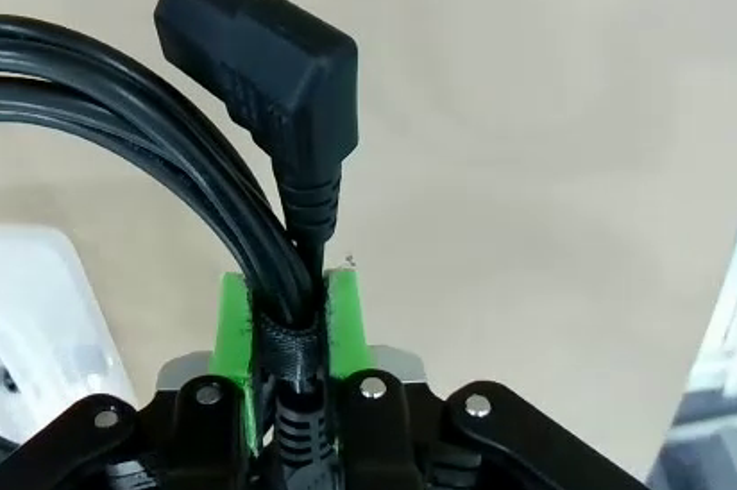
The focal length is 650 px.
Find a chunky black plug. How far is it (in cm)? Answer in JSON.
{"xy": [278, 63], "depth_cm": 10.4}
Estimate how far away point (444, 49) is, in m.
0.312
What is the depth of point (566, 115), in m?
0.317
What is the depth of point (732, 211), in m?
0.326
